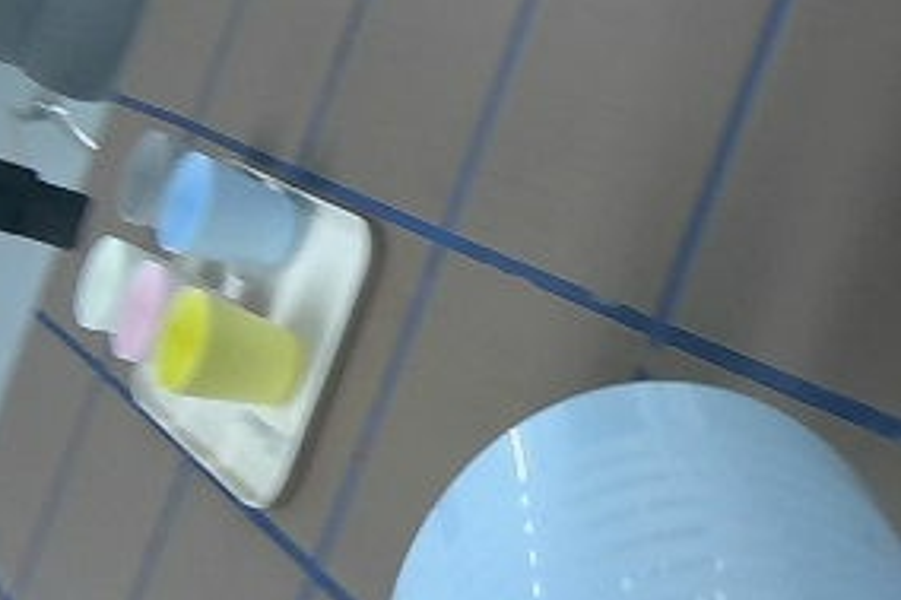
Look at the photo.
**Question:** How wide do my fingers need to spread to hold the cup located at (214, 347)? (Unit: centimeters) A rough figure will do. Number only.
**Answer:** 6

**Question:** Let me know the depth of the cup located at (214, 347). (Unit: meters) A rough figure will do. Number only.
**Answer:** 1.02

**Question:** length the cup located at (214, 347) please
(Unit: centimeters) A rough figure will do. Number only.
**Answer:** 10

